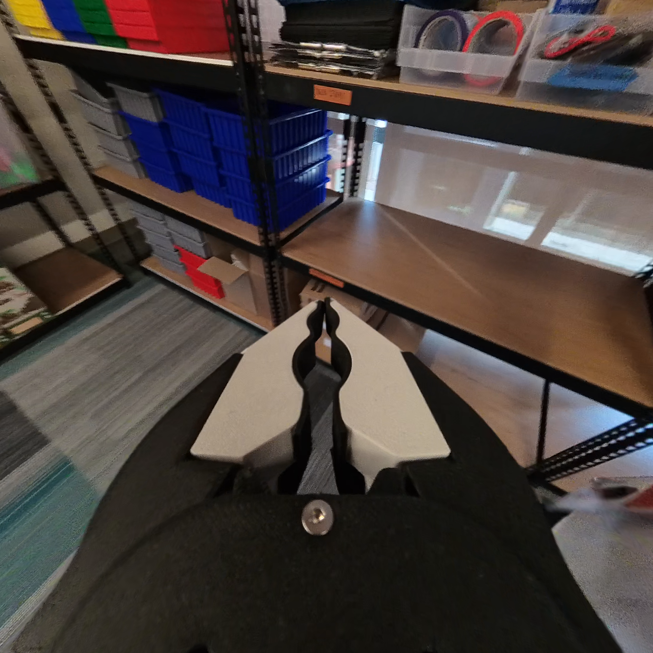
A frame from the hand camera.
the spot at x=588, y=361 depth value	75.2 cm
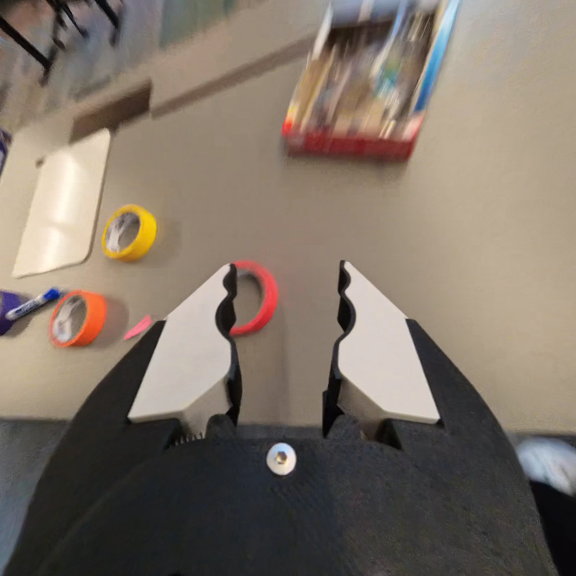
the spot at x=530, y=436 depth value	59.8 cm
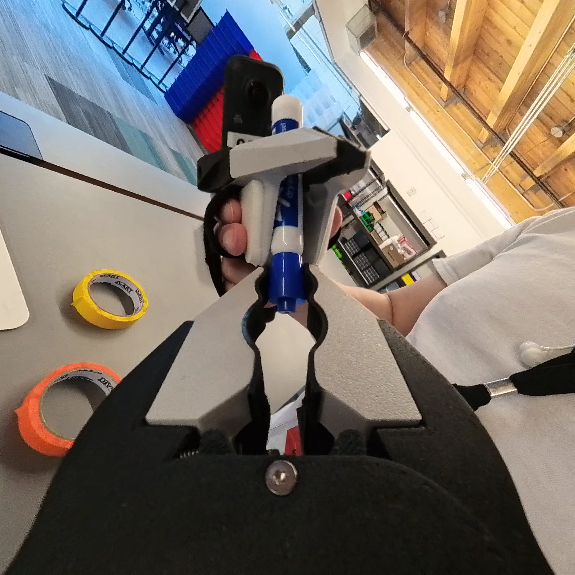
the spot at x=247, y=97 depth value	20.5 cm
